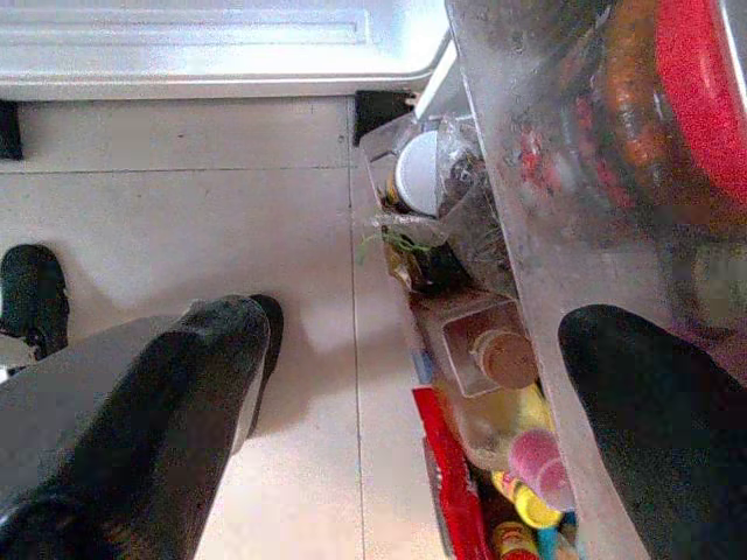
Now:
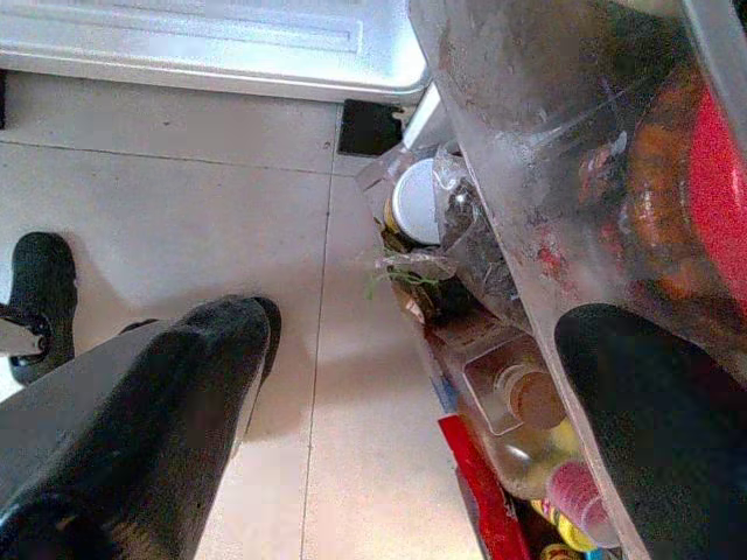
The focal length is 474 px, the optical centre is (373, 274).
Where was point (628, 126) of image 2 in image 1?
moved
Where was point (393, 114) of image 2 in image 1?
[406, 101]
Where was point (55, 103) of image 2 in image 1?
[71, 128]
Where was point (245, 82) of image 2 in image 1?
[256, 85]
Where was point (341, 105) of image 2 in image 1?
[353, 97]
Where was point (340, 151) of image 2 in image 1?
[355, 142]
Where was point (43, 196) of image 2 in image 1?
[70, 222]
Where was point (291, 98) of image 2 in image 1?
[301, 96]
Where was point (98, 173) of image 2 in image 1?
[121, 192]
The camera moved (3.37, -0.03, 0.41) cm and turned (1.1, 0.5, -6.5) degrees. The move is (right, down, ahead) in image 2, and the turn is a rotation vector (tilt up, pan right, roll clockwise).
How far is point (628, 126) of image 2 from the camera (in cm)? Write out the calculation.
Match in image 1: it moved, so can't triangulate
Depth ≈ 9.9 cm
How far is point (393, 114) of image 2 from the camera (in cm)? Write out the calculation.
Match in image 1: (406, 101)
Lens distortion: small
Corrected for the turn = (406, 101) rotated by (-1.1, -0.5, 6.5) degrees = (420, 116)
Shift in x = 420 − 393 = 27 px
Pixels from centre = 420 − 373 = 47 px
Depth = (focal length × move right − pixels from centre × move ahead) / shift = (474 × 3.37 − 47 × 0.41) / 27 = (1597.38 − 19.27) / 27 = 1578.11 / 27 = 58.4 cm
